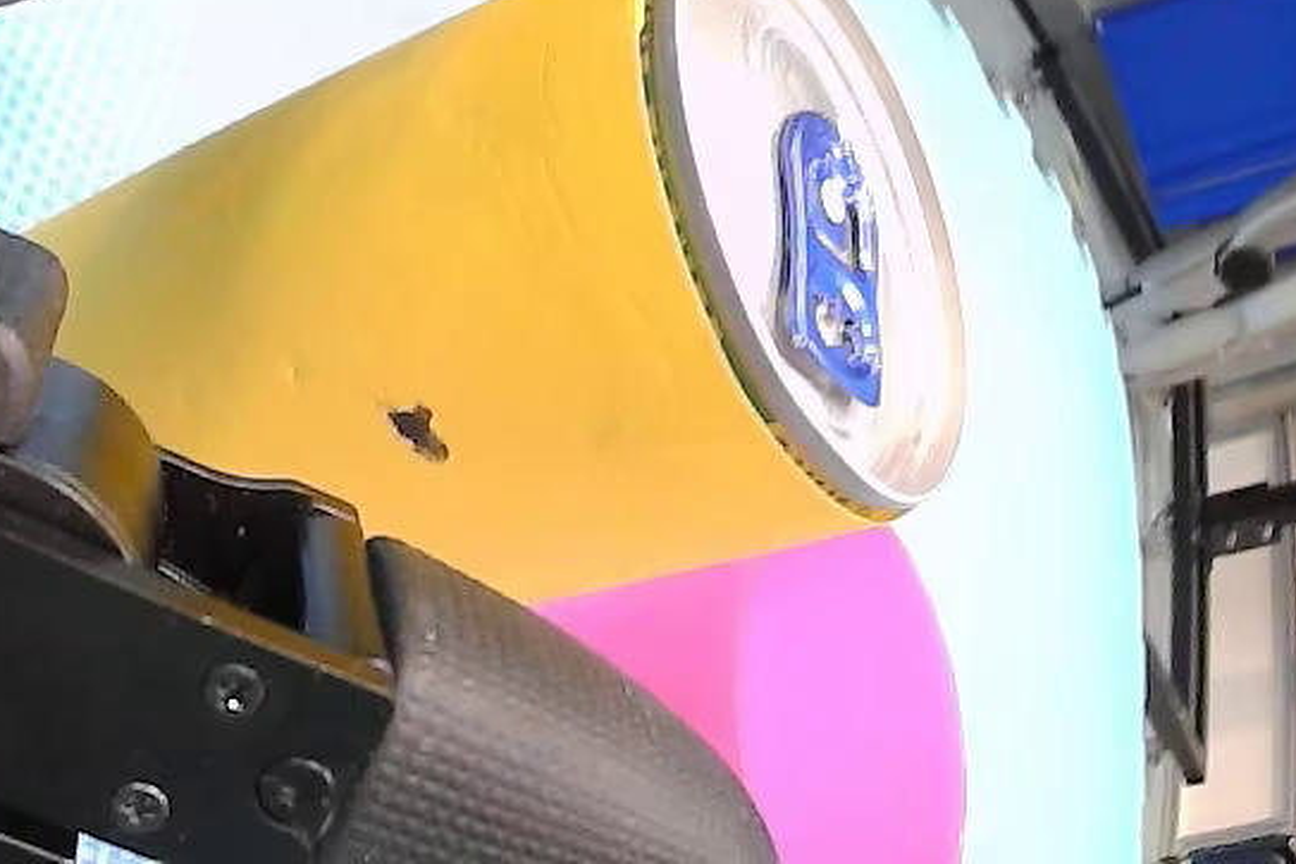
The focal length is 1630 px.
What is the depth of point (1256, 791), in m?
2.58
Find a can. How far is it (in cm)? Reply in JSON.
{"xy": [574, 285], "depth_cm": 11.3}
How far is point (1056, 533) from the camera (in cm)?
58.9
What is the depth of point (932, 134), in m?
0.57
